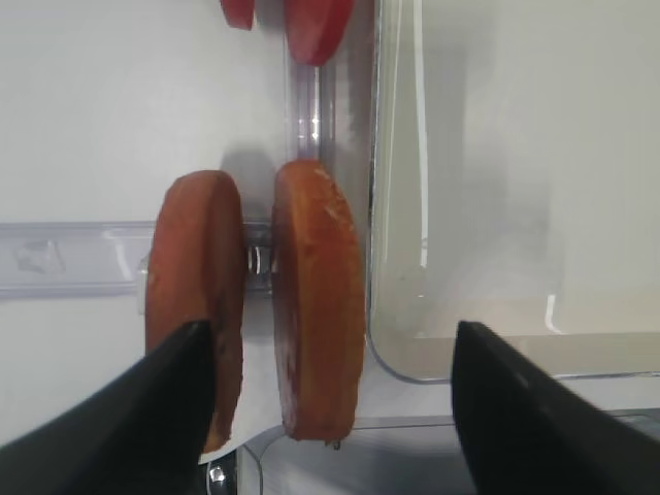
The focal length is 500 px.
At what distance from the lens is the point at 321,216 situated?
5.77 inches

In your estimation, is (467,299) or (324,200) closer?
(324,200)

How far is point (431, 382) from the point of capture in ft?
0.757

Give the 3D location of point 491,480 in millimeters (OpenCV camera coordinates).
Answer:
(30, 48, 96)

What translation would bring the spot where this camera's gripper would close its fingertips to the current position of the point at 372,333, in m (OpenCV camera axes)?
(0.019, 0.025, 0.125)

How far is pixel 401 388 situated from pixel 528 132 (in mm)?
139

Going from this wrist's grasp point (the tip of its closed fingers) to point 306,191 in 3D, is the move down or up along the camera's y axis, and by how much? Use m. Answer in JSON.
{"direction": "up", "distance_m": 0.038}

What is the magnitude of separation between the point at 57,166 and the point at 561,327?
247 millimetres

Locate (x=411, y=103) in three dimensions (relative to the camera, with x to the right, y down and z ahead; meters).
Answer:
(0.035, -0.053, 0.221)

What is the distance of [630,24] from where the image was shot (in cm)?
21.8

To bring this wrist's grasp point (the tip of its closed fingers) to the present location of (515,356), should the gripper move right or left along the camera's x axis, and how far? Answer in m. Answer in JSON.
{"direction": "right", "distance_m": 0.034}

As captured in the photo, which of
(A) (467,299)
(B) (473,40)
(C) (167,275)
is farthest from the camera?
(A) (467,299)

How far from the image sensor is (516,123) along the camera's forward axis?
227mm

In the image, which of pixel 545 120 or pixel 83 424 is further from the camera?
pixel 545 120

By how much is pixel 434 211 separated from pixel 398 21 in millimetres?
85

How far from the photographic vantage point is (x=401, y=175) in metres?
0.230

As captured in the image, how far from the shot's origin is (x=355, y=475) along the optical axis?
1.708 feet

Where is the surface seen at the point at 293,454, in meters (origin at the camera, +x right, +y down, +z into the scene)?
(-0.038, 0.231, 0.511)

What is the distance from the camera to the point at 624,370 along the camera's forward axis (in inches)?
9.42

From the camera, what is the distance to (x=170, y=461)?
0.302ft

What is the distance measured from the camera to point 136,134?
8.53 inches

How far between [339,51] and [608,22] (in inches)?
4.57

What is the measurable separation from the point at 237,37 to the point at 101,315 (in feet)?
0.458

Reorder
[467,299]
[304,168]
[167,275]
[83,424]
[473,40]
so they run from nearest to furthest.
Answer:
[83,424] → [167,275] → [304,168] → [473,40] → [467,299]

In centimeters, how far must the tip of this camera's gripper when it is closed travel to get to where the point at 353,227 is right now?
3.7

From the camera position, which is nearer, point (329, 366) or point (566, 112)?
point (329, 366)

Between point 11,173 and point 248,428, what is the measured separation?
161mm
